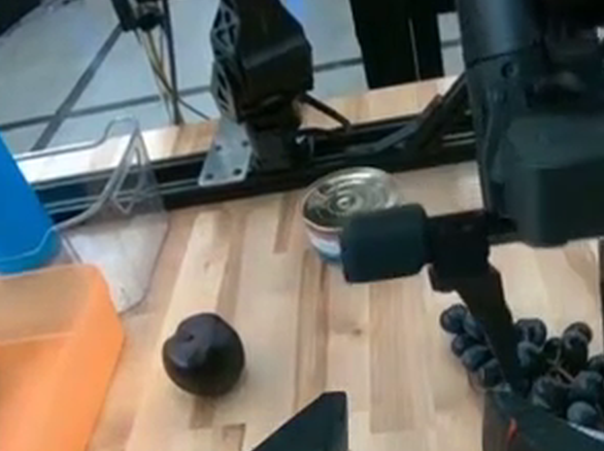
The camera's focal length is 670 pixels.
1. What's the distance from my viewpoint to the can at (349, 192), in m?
Roughly 0.572 m.
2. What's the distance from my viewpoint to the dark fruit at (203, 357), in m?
Roughly 0.463 m.
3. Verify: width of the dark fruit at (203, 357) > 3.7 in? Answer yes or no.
no
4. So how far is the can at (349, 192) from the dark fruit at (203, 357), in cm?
That's roughly 19.8 cm.
